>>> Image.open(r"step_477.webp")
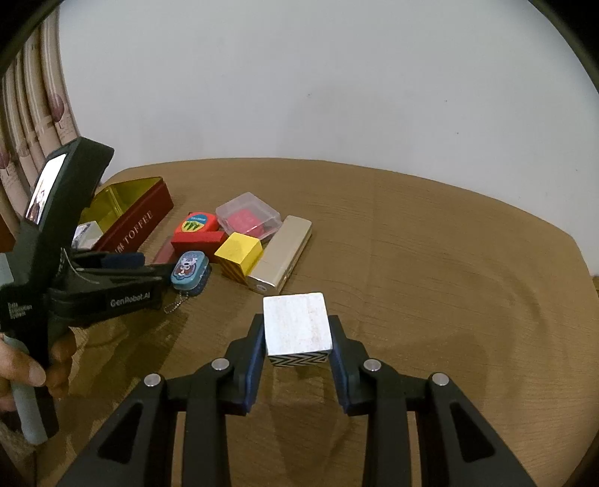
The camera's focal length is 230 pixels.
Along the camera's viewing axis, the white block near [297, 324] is 9.8cm out.
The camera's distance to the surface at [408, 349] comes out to 14.6cm.
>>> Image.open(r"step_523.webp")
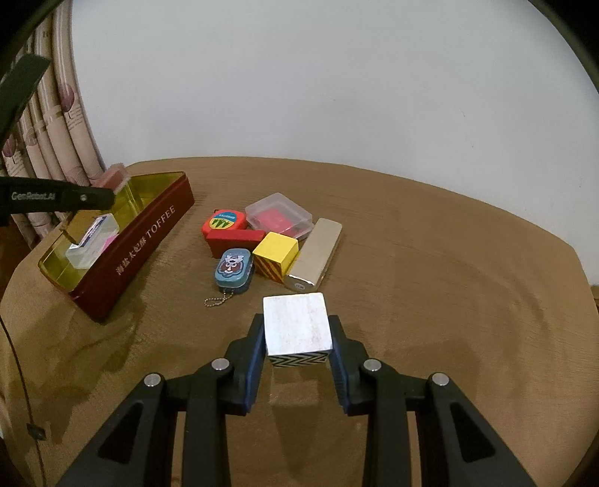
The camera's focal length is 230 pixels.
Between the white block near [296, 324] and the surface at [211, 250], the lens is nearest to the white block near [296, 324].
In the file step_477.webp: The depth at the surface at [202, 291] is 19.9cm.
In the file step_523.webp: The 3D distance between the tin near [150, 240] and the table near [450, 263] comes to 34.6cm.
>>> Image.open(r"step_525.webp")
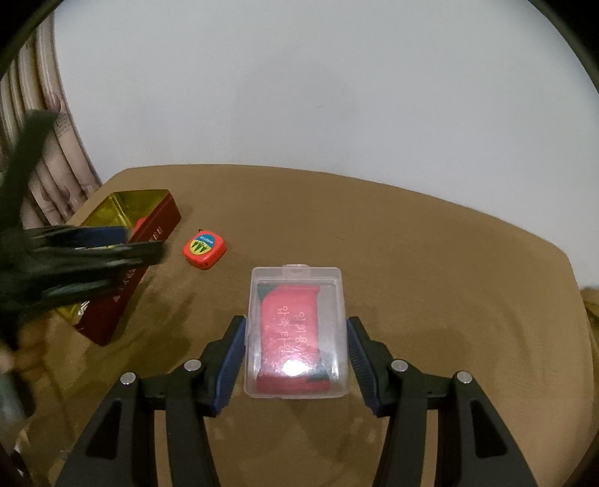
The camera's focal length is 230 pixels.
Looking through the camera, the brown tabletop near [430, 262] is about 22.9cm away.
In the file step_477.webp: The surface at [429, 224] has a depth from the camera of 24.2cm.
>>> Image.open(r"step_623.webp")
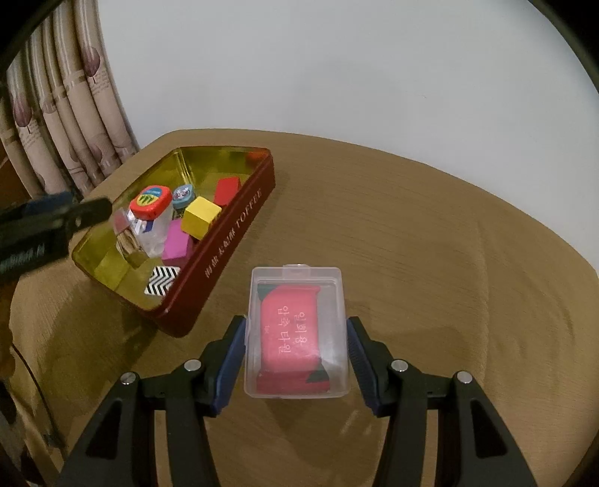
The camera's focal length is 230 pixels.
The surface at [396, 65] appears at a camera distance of 24.4cm.
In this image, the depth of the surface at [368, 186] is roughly 33.2cm.
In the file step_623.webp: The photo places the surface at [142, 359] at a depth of 16.9cm.
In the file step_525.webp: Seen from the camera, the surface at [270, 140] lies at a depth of 38.2cm.
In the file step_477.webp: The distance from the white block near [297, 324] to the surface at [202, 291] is 13.5cm.
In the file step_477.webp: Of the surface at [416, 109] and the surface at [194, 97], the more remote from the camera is the surface at [194, 97].
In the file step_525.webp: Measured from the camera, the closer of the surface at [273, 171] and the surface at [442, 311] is the surface at [442, 311].
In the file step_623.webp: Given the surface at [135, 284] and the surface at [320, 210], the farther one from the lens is the surface at [320, 210].
